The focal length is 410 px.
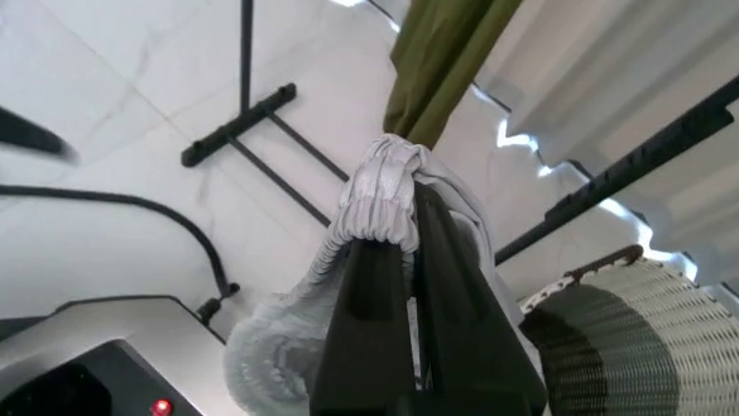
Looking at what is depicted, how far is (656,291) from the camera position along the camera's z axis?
0.762 metres

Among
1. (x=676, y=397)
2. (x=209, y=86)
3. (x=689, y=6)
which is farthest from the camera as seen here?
(x=209, y=86)

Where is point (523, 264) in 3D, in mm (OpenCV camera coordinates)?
(449, 166, 1191)

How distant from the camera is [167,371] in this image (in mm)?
601

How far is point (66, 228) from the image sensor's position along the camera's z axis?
890mm

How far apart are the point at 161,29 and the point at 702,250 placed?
1.831 meters

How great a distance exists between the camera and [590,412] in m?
0.902

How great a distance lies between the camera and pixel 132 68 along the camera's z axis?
112.4cm

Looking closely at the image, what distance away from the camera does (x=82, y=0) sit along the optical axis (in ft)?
3.856

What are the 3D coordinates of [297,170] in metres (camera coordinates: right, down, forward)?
(-0.200, -0.105, 1.127)

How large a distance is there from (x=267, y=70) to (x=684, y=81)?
1168 millimetres

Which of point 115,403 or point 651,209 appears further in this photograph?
point 651,209

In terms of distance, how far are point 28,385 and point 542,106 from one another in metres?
1.374

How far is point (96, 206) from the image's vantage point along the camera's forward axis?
0.931 meters

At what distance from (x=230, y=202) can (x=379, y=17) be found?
93.8cm

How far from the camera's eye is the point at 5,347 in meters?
0.567

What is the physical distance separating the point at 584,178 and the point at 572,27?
0.512 metres

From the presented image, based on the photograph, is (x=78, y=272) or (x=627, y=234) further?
(x=627, y=234)

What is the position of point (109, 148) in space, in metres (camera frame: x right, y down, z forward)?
(-0.653, -0.149, 1.004)

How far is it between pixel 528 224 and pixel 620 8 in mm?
621

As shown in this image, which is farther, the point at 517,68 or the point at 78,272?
the point at 517,68

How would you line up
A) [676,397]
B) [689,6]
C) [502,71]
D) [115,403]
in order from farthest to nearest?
1. [502,71]
2. [689,6]
3. [676,397]
4. [115,403]

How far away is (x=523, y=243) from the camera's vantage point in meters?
0.753
